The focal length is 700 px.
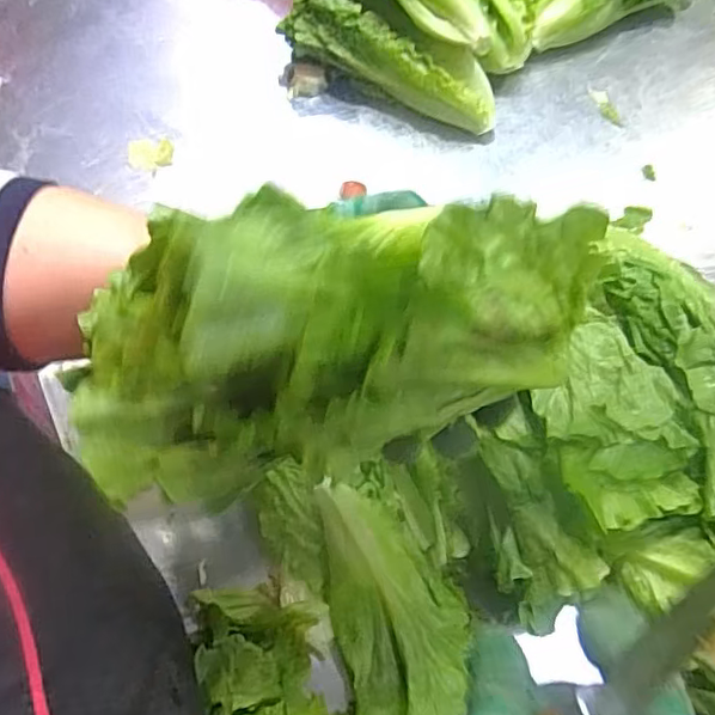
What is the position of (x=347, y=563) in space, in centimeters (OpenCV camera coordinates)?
(-0.6, 12.2, 41.6)

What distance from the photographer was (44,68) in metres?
0.567

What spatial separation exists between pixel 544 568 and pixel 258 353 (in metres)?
0.247

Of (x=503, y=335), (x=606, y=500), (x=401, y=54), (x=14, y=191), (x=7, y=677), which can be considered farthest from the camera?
(x=401, y=54)

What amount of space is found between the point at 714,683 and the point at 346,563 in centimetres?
21.3

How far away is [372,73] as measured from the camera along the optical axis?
561 millimetres

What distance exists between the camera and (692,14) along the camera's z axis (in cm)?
65.1

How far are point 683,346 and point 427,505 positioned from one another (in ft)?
0.569

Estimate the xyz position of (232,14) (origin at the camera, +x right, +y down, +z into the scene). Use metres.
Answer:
(-0.115, -0.315, 0.630)

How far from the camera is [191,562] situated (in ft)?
1.472

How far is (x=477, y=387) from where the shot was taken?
25.0 centimetres

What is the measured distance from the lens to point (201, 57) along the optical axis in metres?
0.592

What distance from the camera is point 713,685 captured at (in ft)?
1.326

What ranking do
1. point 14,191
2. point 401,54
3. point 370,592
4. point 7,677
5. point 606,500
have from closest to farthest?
point 7,677
point 14,191
point 606,500
point 370,592
point 401,54

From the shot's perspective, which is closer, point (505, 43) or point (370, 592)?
point (370, 592)

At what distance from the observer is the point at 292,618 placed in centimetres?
40.7

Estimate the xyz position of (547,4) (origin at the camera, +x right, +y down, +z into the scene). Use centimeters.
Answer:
(16.0, -29.9, 59.0)

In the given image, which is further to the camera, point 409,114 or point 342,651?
point 409,114

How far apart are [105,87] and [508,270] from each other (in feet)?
1.513

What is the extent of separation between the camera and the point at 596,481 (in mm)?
374

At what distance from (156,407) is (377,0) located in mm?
431

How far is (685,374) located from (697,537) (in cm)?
9.4
